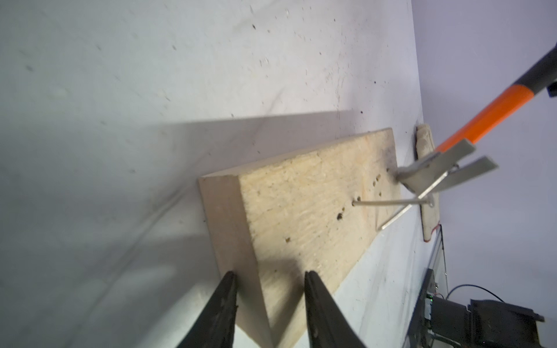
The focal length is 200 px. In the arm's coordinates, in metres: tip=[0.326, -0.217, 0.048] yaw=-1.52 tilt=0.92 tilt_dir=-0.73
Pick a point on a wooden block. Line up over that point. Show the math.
Wooden block: at (287, 226)
Spot straight below the gripper: (274, 282)
Error right in the image: about 0.000 m
Error up in the image: about 0.025 m
Image right, in the arm's axes = (cos(yaw), sin(yaw)) = (cos(-1.52), sin(-1.52)) = (0.051, -0.999)
Image up, in the arm's axes = (-sin(yaw), cos(yaw)) = (0.999, 0.051)
Move = error right * image right + error up * image up = 0.000 * (0.051, -0.999) + 0.025 * (0.999, 0.051) = (0.025, 0.001) m
Goal = tip + move = (0.326, -0.217) + (0.025, 0.001) = (0.351, -0.216) m
Distance to move = sqrt(0.025^2 + 0.001^2) = 0.025 m
Lined up to begin with (within 0.02 m)? 0.025 >= 0.02, so no
